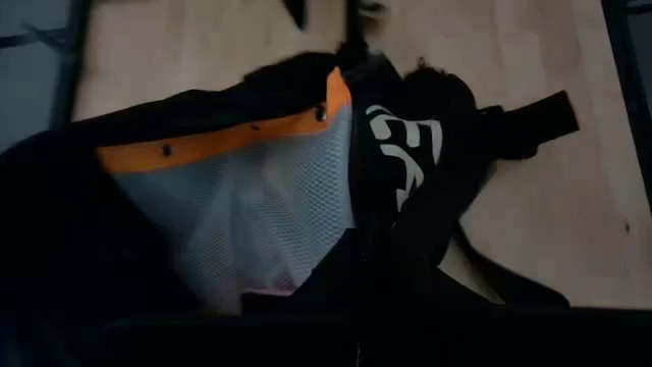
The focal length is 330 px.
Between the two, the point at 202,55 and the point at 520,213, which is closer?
the point at 520,213

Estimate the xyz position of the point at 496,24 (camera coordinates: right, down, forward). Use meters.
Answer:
(0.214, -0.207, 0.416)

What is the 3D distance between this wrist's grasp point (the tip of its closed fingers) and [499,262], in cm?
30.8

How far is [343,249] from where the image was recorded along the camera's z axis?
8.6cm

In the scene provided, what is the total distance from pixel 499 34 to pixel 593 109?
14.2cm

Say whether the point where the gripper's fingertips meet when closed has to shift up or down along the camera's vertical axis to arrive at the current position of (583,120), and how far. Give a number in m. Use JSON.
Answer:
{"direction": "up", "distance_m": 0.095}

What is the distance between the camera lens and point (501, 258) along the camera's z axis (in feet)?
1.17

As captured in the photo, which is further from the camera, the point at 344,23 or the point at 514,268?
the point at 344,23

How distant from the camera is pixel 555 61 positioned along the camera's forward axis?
394 millimetres

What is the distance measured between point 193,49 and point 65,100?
0.21 m

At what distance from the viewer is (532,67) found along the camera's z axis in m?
0.40

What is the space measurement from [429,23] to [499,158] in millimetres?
199

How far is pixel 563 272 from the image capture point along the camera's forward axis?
1.125 ft

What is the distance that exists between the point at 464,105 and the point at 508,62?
9.2 centimetres

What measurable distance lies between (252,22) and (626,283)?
555 millimetres

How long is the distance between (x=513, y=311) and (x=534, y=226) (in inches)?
15.10

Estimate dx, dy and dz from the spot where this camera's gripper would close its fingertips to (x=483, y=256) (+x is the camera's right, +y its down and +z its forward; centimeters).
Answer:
(15.9, 5.6, 24.9)

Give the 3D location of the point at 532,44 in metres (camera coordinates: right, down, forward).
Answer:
(0.252, -0.177, 0.404)

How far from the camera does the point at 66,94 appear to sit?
0.50 meters

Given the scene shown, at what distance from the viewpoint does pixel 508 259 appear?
35.4 cm

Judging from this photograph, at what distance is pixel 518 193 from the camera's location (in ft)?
1.21

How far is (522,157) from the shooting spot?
1.223 ft

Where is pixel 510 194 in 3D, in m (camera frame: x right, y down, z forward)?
(0.205, 0.008, 0.369)

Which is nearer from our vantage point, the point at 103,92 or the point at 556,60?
the point at 556,60

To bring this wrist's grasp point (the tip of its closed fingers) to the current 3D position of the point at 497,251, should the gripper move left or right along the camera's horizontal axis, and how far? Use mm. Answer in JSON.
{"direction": "right", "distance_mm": 174}
